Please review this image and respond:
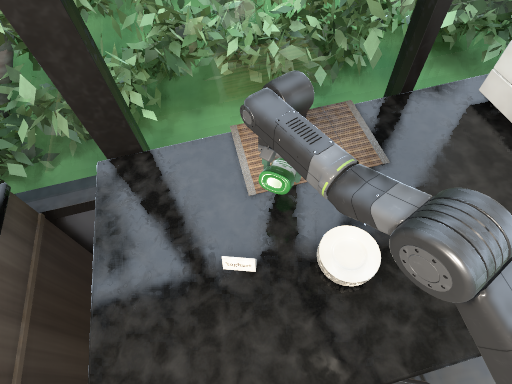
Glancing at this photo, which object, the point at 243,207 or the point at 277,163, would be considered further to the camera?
the point at 243,207

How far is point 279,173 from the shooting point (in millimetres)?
707

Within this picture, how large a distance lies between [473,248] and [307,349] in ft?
1.49

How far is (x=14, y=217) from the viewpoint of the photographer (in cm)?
97.3

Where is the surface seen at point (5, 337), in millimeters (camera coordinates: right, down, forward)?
(-664, 386, 829)

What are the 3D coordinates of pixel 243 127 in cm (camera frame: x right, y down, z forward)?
(-4.1, -21.0, 101.5)

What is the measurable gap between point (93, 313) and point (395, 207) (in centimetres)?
69.3

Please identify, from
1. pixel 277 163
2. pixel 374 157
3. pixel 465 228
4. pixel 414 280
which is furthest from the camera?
pixel 374 157

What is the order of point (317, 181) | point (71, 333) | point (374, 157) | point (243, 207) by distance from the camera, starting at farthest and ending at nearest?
point (71, 333) → point (374, 157) → point (243, 207) → point (317, 181)

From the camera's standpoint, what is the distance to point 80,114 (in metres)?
0.88

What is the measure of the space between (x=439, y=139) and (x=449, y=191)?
68.3 centimetres

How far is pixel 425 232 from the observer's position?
32.5 centimetres

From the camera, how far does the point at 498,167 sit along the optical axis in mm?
876

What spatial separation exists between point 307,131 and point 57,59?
645 millimetres

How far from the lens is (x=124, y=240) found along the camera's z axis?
81.9 cm

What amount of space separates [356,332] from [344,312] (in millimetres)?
45

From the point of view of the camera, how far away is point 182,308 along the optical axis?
0.72 metres

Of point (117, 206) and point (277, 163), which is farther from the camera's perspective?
point (117, 206)

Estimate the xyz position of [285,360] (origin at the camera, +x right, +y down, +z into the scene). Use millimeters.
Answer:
(61, 348, 646)

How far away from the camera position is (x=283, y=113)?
51.8 centimetres

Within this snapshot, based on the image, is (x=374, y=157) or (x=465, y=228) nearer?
(x=465, y=228)

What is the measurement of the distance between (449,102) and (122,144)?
1.07 metres

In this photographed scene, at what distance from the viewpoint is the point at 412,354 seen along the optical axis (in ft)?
2.10
